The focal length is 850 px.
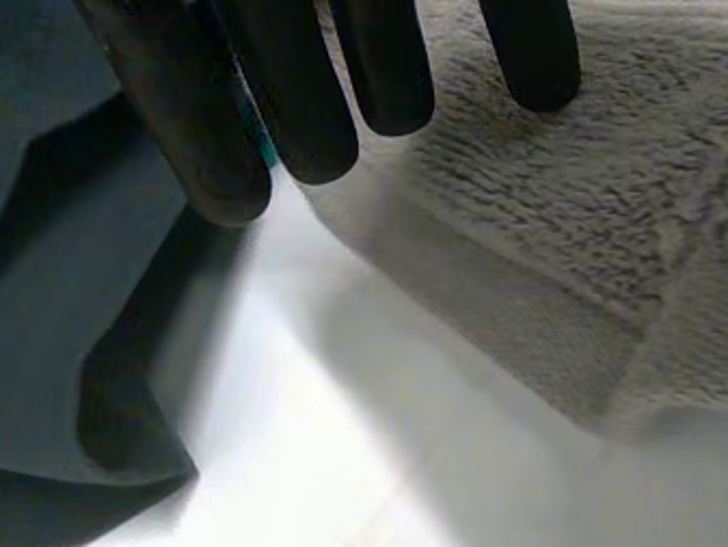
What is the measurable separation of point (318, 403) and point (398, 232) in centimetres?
3.7

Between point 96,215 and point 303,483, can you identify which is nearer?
point 303,483

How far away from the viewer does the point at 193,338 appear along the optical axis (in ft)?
0.676

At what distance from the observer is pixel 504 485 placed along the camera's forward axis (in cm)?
11.7

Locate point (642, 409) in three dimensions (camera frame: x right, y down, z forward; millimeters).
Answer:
(36, 17, 105)

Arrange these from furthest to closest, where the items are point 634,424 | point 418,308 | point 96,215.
point 96,215
point 418,308
point 634,424

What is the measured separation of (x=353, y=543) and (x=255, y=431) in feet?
0.146

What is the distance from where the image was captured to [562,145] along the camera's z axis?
14.8 cm

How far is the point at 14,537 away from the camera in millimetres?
205

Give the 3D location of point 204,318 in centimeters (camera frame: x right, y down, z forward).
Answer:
(-3.7, 1.1, 20.9)

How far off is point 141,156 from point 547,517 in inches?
5.21

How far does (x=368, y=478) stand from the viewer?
138 millimetres

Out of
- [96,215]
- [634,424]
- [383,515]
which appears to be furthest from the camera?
[96,215]

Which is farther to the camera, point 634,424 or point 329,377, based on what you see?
point 329,377

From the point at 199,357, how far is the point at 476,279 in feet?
0.265

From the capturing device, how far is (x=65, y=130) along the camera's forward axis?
0.201m

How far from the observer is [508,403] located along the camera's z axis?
125 millimetres

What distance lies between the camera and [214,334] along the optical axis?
0.669 ft

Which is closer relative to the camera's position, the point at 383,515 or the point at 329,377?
the point at 383,515

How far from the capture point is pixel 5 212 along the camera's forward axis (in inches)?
7.57

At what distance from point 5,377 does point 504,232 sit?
0.101m

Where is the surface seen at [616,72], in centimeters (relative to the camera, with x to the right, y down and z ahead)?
(4.7, -3.7, 15.1)

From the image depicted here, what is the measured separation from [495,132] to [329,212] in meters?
0.049
